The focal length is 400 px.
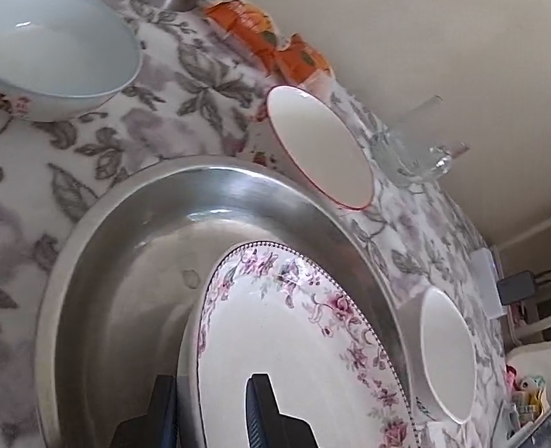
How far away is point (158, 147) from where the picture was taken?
268 mm

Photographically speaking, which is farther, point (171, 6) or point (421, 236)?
point (421, 236)

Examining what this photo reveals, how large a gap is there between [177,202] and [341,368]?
0.413ft

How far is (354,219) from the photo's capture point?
395 mm

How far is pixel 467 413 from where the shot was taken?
0.937ft

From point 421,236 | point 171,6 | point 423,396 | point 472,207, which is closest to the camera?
point 423,396

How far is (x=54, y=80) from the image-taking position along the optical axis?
214 mm

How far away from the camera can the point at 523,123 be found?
23.19 inches

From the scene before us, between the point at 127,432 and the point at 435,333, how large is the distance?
329mm

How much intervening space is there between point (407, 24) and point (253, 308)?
20.12 inches

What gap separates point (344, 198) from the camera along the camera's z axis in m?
0.305

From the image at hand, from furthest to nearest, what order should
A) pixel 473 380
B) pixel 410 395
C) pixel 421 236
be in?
1. pixel 421 236
2. pixel 473 380
3. pixel 410 395

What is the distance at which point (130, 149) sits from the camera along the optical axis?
251 mm

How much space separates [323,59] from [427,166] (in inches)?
6.90

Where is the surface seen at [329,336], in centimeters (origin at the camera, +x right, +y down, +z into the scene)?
(3.0, 6.1, 21.3)

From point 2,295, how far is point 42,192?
65 millimetres

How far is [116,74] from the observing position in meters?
0.219

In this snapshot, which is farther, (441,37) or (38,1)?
(441,37)

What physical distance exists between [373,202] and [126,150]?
278mm

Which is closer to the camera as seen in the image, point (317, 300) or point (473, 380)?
point (317, 300)

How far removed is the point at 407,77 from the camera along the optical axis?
57.4 cm

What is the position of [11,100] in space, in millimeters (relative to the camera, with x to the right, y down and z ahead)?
(-126, -67, 162)

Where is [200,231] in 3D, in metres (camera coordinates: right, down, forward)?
(-0.038, 0.004, 0.203)
